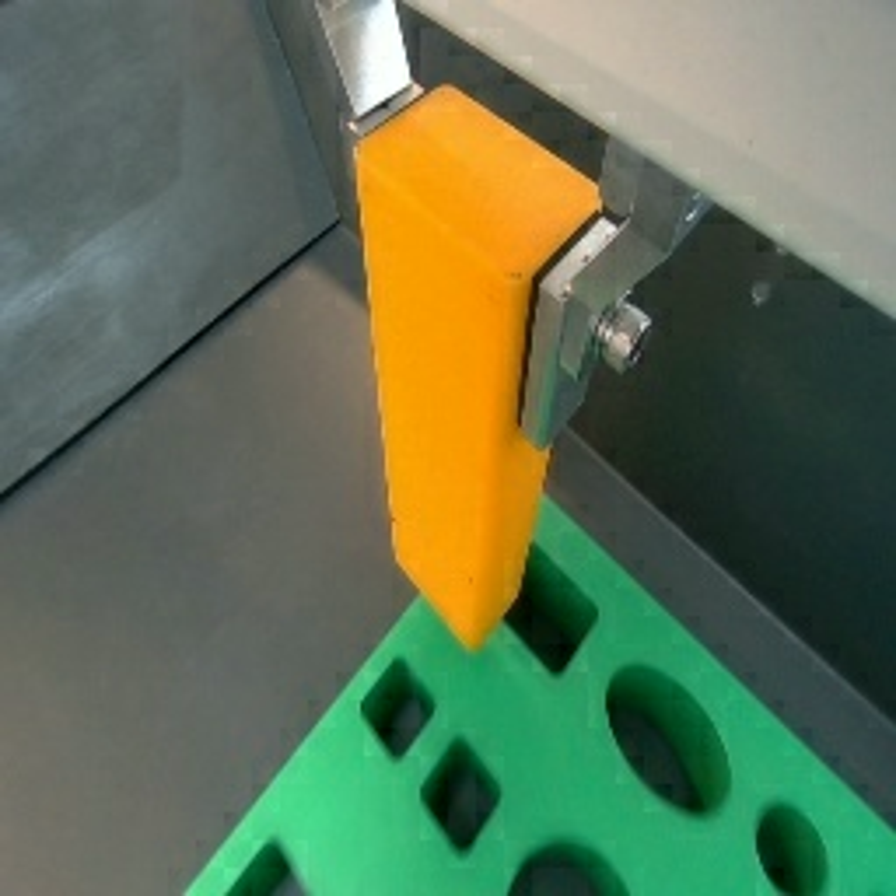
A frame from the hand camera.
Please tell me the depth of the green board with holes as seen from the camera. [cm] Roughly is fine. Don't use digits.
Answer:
twenty-four centimetres
